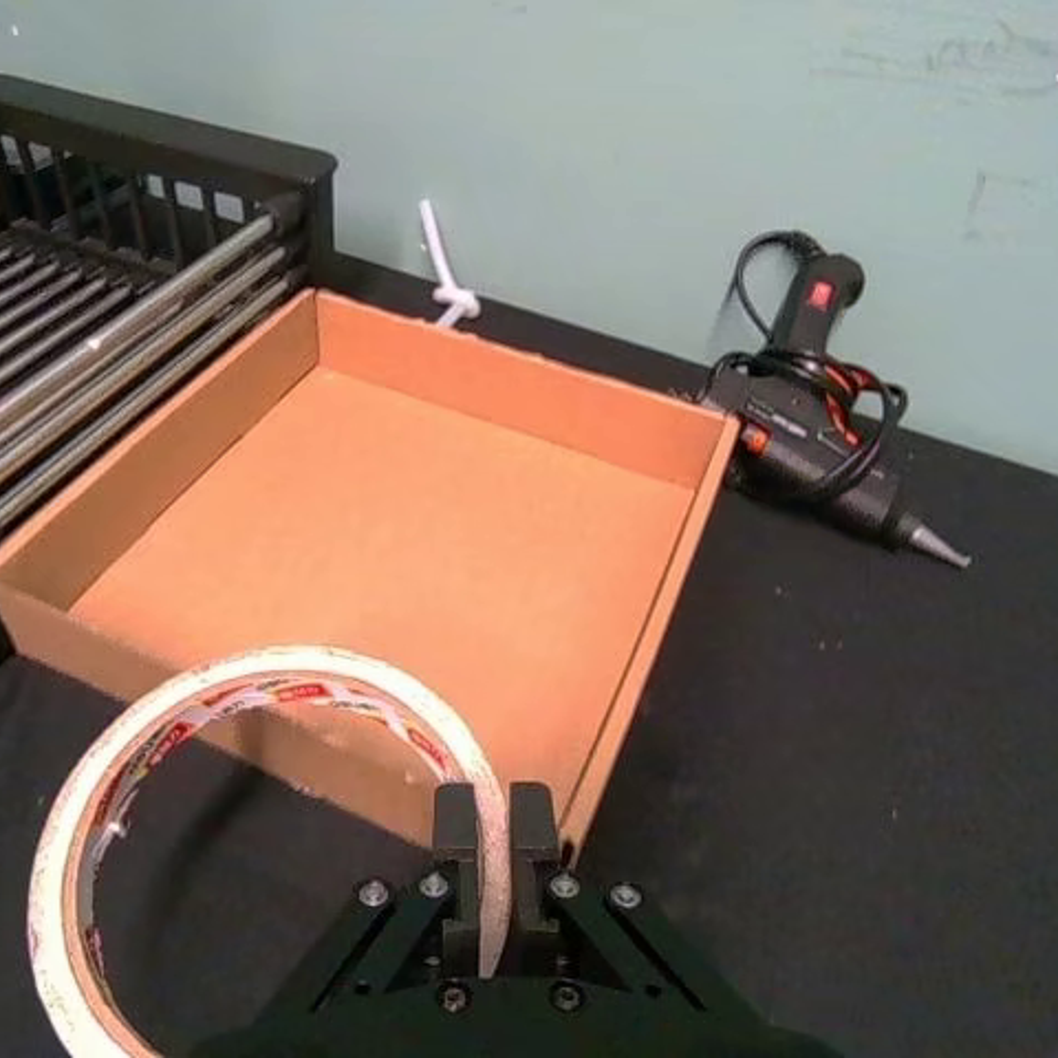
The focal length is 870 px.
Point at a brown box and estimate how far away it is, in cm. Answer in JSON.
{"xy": [459, 508], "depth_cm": 35.4}
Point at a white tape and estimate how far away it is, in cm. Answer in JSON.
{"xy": [320, 677], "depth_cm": 19.3}
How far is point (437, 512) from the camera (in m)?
0.351
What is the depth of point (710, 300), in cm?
42.6
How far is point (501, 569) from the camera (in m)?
0.331
